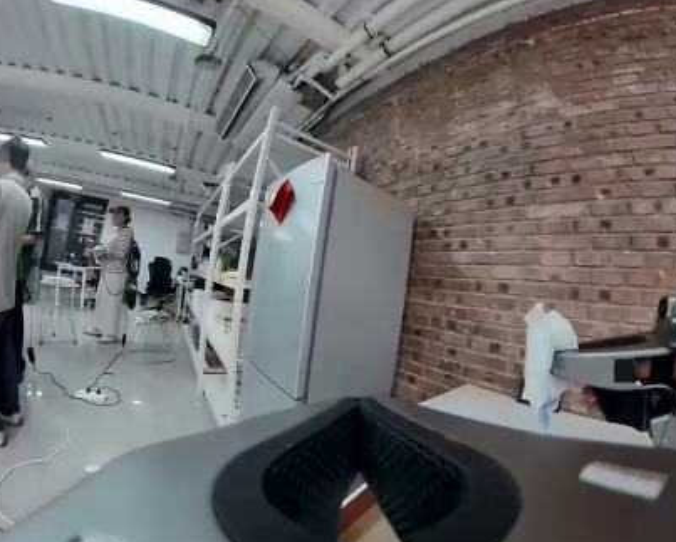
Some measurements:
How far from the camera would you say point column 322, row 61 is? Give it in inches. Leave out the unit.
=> 58.5
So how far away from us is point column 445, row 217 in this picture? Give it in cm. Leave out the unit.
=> 111.4
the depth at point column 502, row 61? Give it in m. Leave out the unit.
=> 0.913
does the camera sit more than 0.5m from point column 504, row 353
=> yes
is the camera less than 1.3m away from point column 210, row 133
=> no
